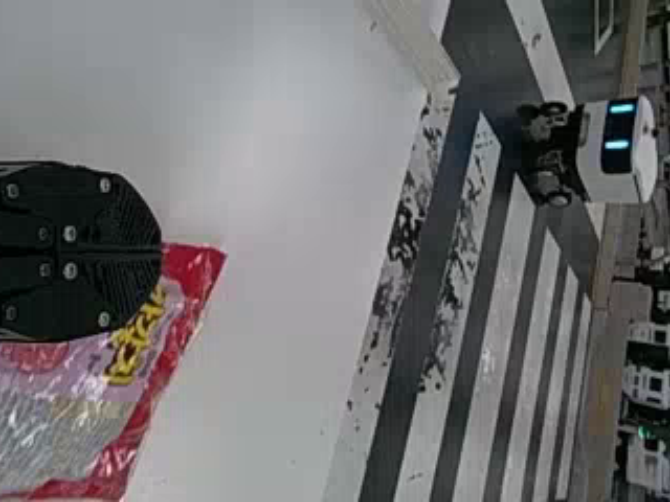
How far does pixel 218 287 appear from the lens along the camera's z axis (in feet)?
1.210

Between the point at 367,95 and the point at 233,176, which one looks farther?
the point at 367,95

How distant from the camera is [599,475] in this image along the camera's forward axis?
5.723 m

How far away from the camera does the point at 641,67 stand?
6.621 meters

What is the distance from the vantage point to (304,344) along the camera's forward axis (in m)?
0.456

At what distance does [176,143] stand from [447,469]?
2.724 metres

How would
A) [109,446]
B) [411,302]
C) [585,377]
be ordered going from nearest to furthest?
[109,446], [411,302], [585,377]

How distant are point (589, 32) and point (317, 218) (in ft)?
18.209

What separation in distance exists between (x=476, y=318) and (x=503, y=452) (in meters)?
1.251

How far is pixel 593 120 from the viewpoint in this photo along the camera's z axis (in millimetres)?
3249

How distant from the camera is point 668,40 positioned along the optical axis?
7.829 m

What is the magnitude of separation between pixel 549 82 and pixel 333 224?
3971mm

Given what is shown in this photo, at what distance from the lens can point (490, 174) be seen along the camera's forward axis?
2868mm

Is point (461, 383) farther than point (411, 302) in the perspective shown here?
Yes

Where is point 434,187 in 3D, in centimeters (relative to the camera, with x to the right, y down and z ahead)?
(48.7, -31.8, 229.3)

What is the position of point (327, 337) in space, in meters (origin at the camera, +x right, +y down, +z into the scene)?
(-0.009, 0.092, 0.483)

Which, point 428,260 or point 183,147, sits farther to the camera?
point 428,260

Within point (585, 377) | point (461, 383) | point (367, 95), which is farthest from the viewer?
point (585, 377)

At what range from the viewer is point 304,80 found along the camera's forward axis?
43.5 centimetres

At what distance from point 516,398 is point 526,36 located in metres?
2.632

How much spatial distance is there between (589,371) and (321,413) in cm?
623.0

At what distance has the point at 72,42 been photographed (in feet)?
0.882

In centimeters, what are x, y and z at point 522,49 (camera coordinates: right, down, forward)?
(129.3, -140.5, 322.9)
